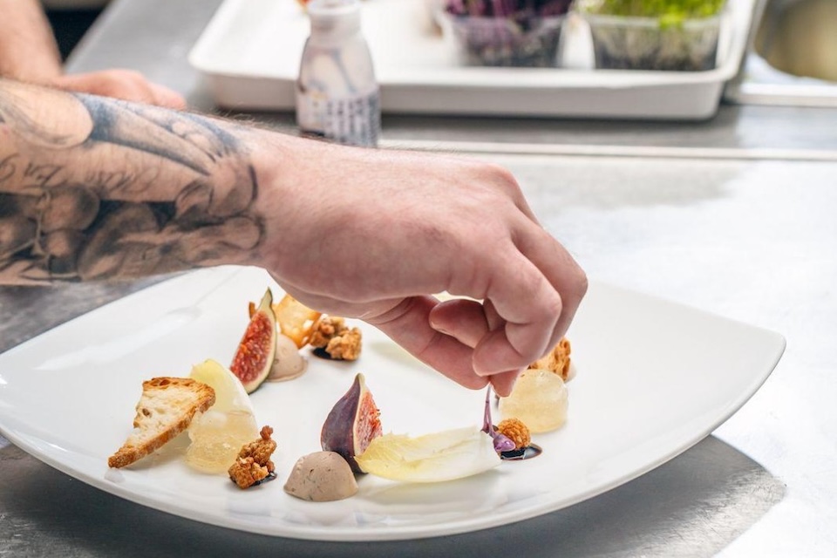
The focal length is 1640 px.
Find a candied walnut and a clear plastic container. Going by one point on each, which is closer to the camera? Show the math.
Candied walnut: at (254, 460), depth ≈ 76.3 cm
Clear plastic container: at (654, 43), depth ≈ 120.6 cm
Compare the depths: 76.3 < 120.6
Closer to the camera: candied walnut
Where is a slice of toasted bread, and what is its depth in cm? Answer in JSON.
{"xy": [162, 416], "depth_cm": 78.2}
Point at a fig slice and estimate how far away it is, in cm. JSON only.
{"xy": [256, 346], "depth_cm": 85.8}
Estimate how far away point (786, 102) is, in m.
1.258
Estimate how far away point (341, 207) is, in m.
0.734
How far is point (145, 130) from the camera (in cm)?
75.6
